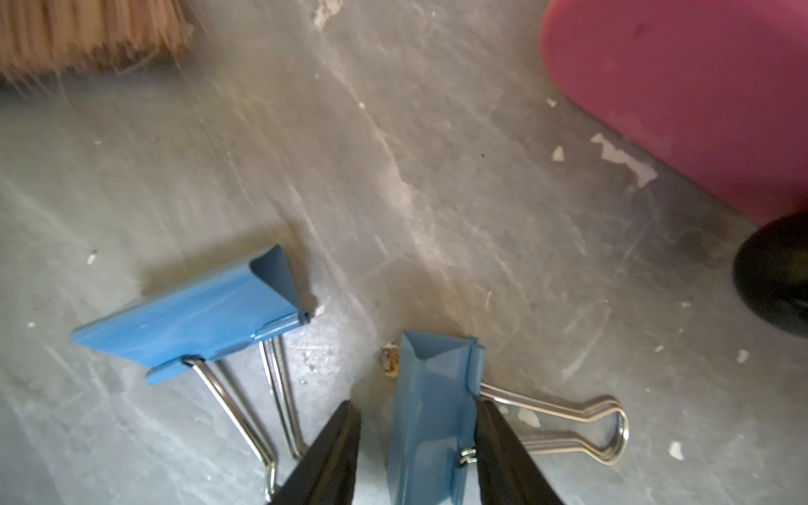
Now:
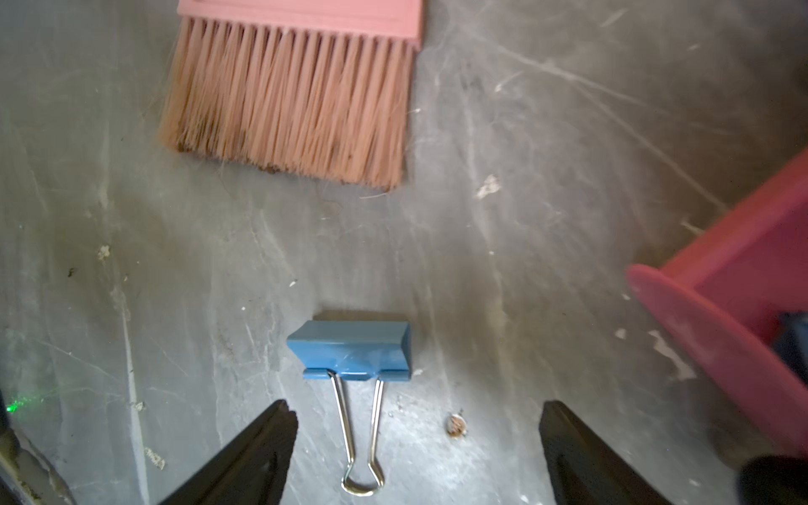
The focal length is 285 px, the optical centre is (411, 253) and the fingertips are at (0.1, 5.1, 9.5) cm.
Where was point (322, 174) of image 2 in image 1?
[46, 56]
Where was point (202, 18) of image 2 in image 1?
out of view
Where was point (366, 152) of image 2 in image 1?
out of view
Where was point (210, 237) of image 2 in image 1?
out of view
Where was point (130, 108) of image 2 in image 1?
out of view
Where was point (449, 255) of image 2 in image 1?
[305, 129]
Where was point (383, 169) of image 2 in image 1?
[139, 10]
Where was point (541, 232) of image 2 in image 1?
[419, 51]
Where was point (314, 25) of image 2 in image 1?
out of view
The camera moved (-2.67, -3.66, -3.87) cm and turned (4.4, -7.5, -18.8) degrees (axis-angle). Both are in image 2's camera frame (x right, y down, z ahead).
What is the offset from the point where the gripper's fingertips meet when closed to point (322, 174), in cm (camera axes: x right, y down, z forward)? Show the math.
Match in image 1: (46, 56)
Lens distortion: small
Without the rotation = (46, 56) rotated by (-4.4, 7.5, 18.8) degrees = (208, 26)
Disparity in y = 26 - 174 = -148 px
Pixels from centre = 26 - 253 = -227 px
Depth = (focal length * move down - pixels from centre * move ahead) / disparity = (285 * (-3.66) - (-227) * (-3.87)) / (-148) = (-1043.1 - 878.49) / (-148) = -1921.59 / (-148) = 13.0 cm
Right of the camera: about -4.1 cm
Down from the camera: about -3.4 cm
Offset = (right, down, depth) - fingertips = (-4.1, -3.4, 13.0) - (0.1, 5.1, 9.5) = (-4.2, -8.5, 3.5) cm
Would the fingertips close on that exact spot? no
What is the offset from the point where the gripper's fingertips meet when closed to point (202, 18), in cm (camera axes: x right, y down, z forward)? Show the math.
Match in image 1: out of view, so can't triangulate
Depth by eye: about 13.9 cm
Right of the camera: about -10.3 cm
Down from the camera: about -10.7 cm
Offset = (right, down, depth) - fingertips = (-10.3, -10.7, 13.9) - (0.1, 5.1, 9.5) = (-10.4, -15.8, 4.4) cm
Would the fingertips close on that exact spot? no
